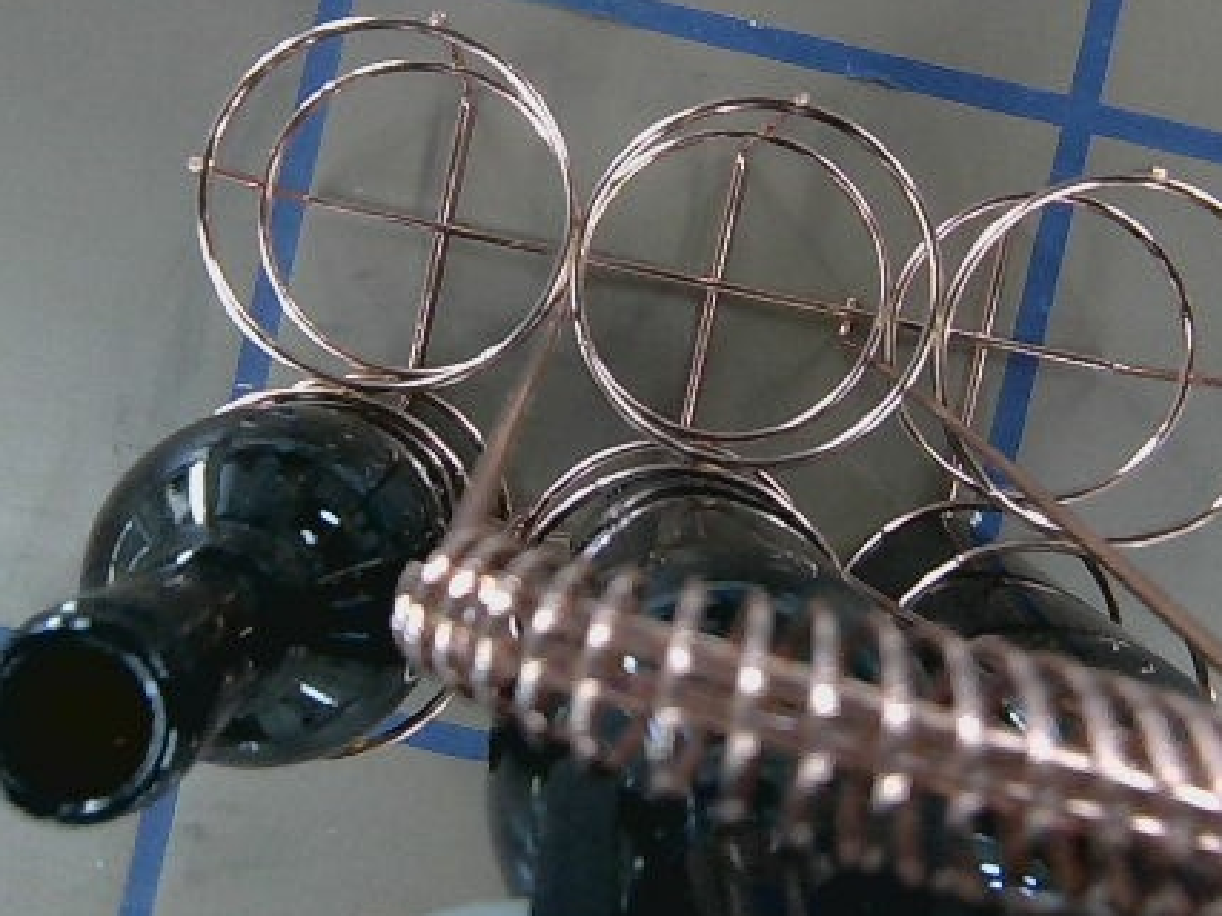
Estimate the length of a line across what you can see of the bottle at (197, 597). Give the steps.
Actual size ≈ 6.8 cm
Opposite edges: (95, 524), (377, 726)
Apparent size = √((377 − 95)² + (726 − 524)²) = 347 px
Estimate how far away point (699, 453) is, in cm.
41.4
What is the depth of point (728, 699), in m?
0.114
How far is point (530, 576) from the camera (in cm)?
12.1
